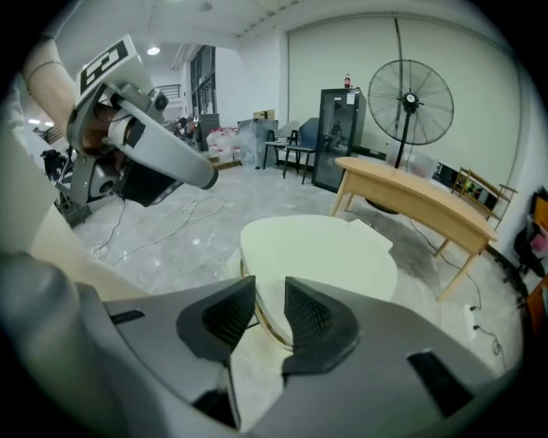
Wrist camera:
From the camera's viewpoint, the closer of the spot at pixel (376, 154) and the black cabinet located at (330, 136) is the black cabinet located at (330, 136).
From the camera's viewpoint, the closer of the spot at pixel (215, 133) and the spot at pixel (369, 127) is the spot at pixel (369, 127).
From the camera's viewpoint, the closer of the spot at pixel (378, 127) and the spot at pixel (229, 112) is the spot at pixel (378, 127).
From the camera's viewpoint, the closer of the spot at pixel (195, 243) and the spot at pixel (309, 147) is the spot at pixel (195, 243).
A straight line from the spot at pixel (369, 127) to the spot at pixel (309, 147) would be three feet long.
The direct distance between the black cabinet located at (330, 136) and the spot at pixel (376, 154) works out to three feet.
